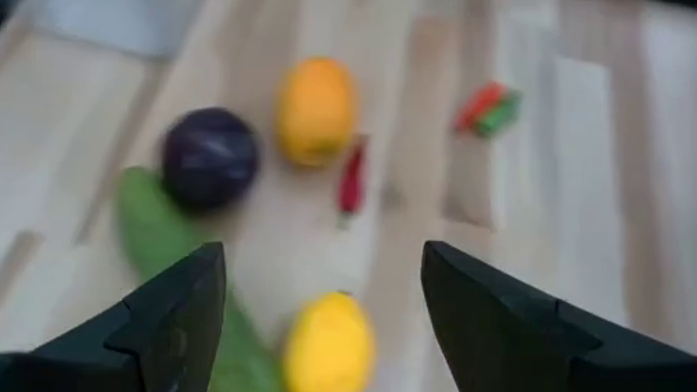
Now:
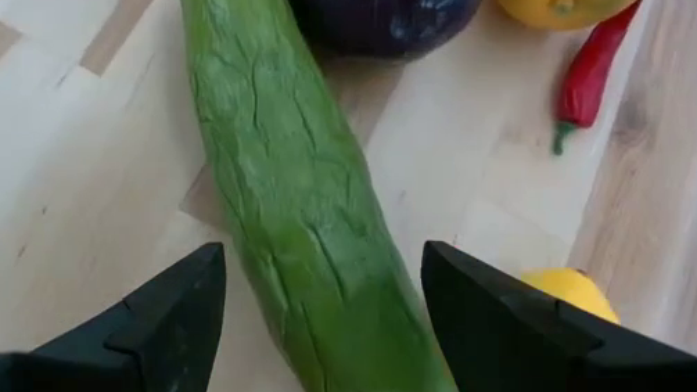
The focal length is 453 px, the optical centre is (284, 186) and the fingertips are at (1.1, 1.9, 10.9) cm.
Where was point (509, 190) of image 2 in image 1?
[318, 255]
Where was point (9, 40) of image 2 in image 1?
[37, 241]
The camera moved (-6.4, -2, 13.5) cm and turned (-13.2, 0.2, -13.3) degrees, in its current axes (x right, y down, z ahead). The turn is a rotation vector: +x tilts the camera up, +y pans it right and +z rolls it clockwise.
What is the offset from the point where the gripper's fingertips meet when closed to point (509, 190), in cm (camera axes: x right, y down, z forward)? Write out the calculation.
Same point in image 1: (318, 255)
Lens distortion: small
Without the rotation = (318, 255) rotated by (13.2, -0.2, 13.3) degrees = (311, 157)
Parallax in x = 311 - 509 = -198 px
Pixels from centre = 311 - 284 = 27 px
Depth = (focal length * move right - pixels from centre * move ahead) / parallax = (453 * (-6.4) - 27 * 13.5) / (-198) = (-2899.2 - 364.5) / (-198) = -3263.7 / (-198) = 16.5 cm
Right of the camera = (x - centre x) * depth / focal length = (509 - 284) * 16.5 / 453 = 8.2 cm
Down from the camera = (y - centre y) * depth / focal length = (190 - 186) * 16.5 / 453 = 0.1 cm
From the fingertips = (right, down, depth) - fingertips = (8.2, 0.1, 16.5) - (1.1, 1.9, 10.9) = (7.1, -1.8, 5.6) cm
Would the fingertips close on that exact spot? no
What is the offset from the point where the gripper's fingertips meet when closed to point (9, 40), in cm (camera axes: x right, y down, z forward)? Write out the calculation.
Same point in image 1: (37, 241)
Lens distortion: small
Without the rotation = (37, 241) rotated by (13.2, -0.2, 13.3) degrees = (38, 78)
Parallax in y = 78 - 40 = 38 px
Pixels from centre = 78 - 186 = -108 px
Depth = (focal length * move down - pixels from centre * move ahead) / parallax = (453 * (-2) - (-108) * 13.5) / 38 = (-906 - (-1458)) / 38 = 552 / 38 = 14.5 cm
Right of the camera: about -8.9 cm
Down from the camera: about -4.8 cm
From the fingertips = (right, down, depth) - fingertips = (-8.9, -4.8, 14.5) - (1.1, 1.9, 10.9) = (-10.0, -6.7, 3.6) cm
Would the fingertips close on that exact spot? no
